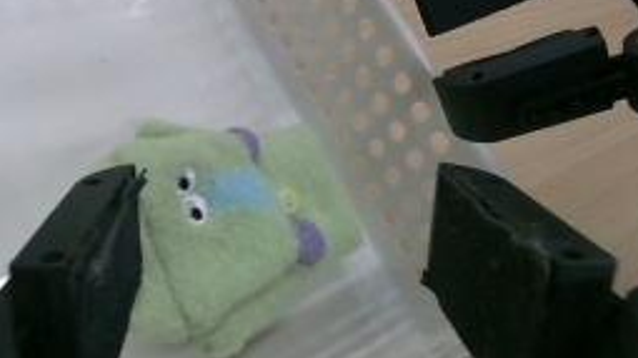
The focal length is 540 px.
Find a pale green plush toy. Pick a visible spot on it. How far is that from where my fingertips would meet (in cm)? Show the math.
Where the fingertips would meet: pixel (294, 193), depth ≈ 11.2 cm
Pale green plush toy: pixel (246, 214), depth ≈ 19.7 cm
Ahead = object depth − fingertip depth = 19.7 − 11.2 = 8.5 cm
Right of the fingertips ≈ -0.9 cm
Down from the fingertips ≈ 1.2 cm
Total distance = √(ahead² + right² + down²) = √(8.5² + (-0.9)² + 1.2²) = 8.6 cm
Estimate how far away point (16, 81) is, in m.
0.239
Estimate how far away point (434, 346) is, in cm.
24.5
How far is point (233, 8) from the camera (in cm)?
30.5
